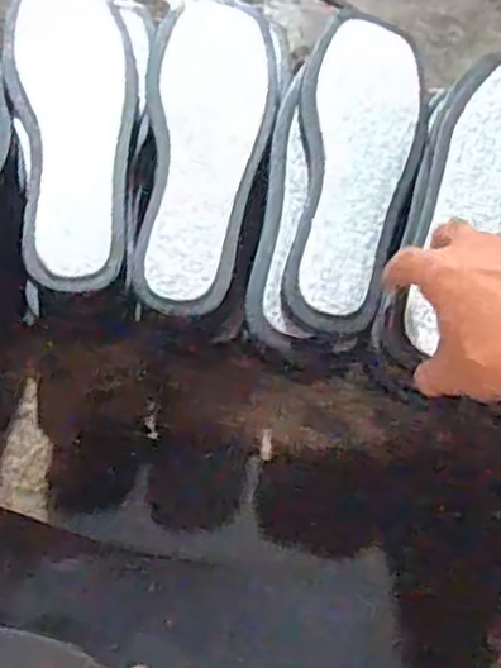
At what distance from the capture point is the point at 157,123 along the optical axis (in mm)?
588

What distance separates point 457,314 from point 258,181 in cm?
21.0

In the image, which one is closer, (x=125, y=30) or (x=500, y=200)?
(x=500, y=200)

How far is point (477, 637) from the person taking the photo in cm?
55.7

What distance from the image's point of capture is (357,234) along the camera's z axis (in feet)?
1.82

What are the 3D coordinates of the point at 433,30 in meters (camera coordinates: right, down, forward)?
(0.176, -0.290, 0.807)

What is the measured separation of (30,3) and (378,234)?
305mm

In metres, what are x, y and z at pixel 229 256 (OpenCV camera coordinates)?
(-0.014, -0.051, 0.550)

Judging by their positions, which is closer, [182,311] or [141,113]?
[182,311]

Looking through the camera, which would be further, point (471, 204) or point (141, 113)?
point (141, 113)

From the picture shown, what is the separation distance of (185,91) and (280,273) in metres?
0.15

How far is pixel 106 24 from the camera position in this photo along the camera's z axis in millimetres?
616

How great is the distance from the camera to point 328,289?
536 mm

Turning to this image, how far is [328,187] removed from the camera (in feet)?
1.85

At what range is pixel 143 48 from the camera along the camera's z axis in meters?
0.61

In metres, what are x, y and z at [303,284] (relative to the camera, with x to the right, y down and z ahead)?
(0.034, -0.032, 0.533)

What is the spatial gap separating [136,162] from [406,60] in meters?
0.21

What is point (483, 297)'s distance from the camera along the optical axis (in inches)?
15.84

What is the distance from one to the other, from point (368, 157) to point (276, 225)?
81 millimetres

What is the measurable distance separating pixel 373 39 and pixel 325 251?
17.8cm

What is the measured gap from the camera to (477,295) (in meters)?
0.41
